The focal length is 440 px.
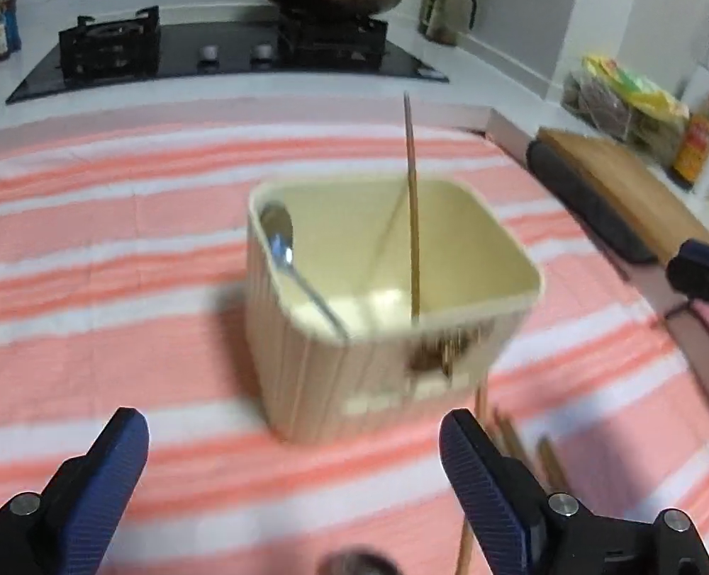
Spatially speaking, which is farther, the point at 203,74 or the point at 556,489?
the point at 203,74

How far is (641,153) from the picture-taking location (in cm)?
71.1

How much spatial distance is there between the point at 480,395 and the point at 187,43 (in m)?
0.77

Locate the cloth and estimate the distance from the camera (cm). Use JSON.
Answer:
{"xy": [47, 326], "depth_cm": 29.2}

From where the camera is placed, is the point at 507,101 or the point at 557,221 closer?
the point at 557,221

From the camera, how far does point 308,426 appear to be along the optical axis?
251mm

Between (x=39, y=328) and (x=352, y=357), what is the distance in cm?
26.6

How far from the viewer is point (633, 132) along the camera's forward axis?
2.318 feet

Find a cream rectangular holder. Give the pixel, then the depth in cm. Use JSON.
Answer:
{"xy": [331, 368], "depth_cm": 20.7}

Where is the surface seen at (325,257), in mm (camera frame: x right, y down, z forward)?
(-22, -22, 326)

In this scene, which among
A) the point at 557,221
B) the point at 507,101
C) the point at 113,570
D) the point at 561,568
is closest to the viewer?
the point at 561,568

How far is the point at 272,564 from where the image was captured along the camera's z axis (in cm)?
21.6

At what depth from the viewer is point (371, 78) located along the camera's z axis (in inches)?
26.06

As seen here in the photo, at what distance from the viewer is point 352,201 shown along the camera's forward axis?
0.981 feet

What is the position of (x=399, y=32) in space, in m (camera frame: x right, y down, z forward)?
(0.142, -0.682, 1.033)

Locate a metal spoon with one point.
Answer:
(279, 237)

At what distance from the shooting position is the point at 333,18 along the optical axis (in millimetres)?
714

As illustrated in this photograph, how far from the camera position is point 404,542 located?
0.789ft

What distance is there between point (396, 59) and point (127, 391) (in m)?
0.76

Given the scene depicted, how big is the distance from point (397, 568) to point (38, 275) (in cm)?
37.7
